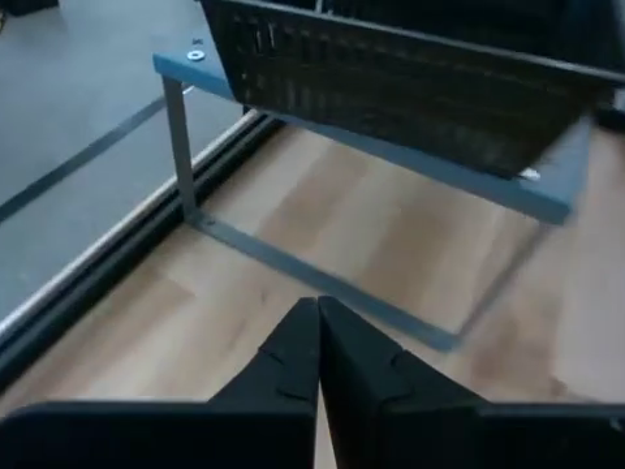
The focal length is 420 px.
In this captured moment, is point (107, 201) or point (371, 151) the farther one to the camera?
point (107, 201)

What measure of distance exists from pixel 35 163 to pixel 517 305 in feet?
6.083

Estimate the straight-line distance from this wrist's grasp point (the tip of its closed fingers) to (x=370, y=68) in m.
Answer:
0.104

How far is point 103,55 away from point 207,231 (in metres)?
2.359

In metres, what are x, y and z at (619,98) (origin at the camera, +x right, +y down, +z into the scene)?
(0.313, -0.139, 0.455)

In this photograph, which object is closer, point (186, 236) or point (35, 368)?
point (35, 368)

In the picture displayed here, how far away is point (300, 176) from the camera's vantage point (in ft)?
1.211

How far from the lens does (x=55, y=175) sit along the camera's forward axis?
1.581 metres

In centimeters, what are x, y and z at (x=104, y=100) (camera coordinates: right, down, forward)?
(-98.6, -63.3, 192.5)

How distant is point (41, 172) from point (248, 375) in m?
1.871

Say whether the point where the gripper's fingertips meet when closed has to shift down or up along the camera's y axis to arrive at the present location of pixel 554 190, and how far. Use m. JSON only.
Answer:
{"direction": "up", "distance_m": 0.037}

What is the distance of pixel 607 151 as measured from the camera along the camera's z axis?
1.414 ft

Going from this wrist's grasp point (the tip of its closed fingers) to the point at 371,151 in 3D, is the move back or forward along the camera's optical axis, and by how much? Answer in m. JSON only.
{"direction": "forward", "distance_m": 0.088}

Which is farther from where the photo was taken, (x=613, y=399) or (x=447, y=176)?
(x=613, y=399)

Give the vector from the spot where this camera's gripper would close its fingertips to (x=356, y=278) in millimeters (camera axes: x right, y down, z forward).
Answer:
(29, 11, 193)

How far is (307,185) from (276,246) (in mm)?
73

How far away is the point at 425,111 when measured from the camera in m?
0.170

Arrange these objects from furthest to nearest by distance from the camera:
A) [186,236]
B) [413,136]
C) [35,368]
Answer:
[186,236] → [35,368] → [413,136]

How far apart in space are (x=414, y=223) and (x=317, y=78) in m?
0.190

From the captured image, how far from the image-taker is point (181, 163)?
287 millimetres

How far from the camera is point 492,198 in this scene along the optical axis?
184 millimetres

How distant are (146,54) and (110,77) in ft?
0.912

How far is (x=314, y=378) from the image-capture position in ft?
0.213

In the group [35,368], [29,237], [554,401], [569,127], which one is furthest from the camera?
[29,237]

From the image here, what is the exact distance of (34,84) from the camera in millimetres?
1986

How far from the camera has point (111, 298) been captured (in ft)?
0.891

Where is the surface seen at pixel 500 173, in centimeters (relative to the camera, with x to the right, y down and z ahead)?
(7.5, -2.4, 17.6)
